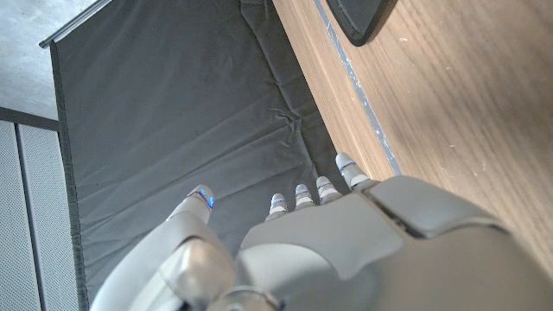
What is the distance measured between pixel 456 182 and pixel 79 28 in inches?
47.40

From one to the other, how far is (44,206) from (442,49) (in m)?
1.666

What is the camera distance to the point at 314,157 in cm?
51.3

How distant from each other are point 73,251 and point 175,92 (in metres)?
0.564

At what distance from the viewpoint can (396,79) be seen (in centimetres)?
17.7

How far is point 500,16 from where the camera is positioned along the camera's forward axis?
0.298 feet

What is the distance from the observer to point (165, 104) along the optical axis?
0.628m

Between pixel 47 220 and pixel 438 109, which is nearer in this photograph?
pixel 438 109

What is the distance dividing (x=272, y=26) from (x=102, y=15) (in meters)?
0.691

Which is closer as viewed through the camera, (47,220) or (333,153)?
(333,153)

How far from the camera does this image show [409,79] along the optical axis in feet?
0.528

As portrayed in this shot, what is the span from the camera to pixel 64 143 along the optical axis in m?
0.680

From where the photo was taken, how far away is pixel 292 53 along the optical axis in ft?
1.863

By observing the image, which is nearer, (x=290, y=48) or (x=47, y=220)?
(x=290, y=48)

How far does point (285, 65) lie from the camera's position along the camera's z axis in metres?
0.567

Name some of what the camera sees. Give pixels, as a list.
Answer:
- mirror (363, 20)

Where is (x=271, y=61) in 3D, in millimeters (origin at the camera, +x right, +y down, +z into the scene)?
(-2, -272, 576)

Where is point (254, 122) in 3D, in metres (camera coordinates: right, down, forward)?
(-0.052, -0.102, 0.559)
